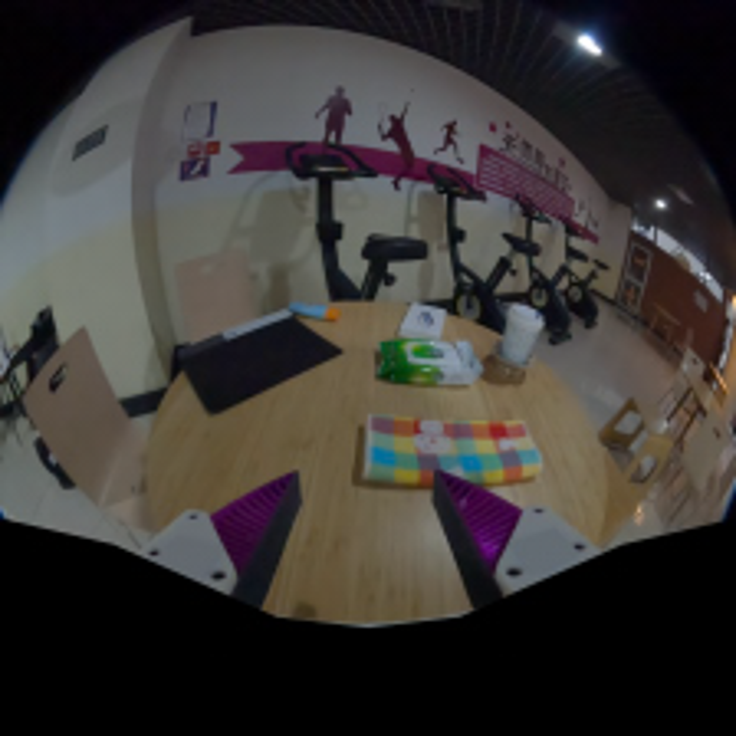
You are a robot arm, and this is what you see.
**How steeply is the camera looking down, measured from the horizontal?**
Approximately 35°.

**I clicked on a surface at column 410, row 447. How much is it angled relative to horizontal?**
Approximately 3°.

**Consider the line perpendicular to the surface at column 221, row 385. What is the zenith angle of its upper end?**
Approximately 4°.

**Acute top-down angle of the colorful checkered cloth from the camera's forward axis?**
Approximately 88°.

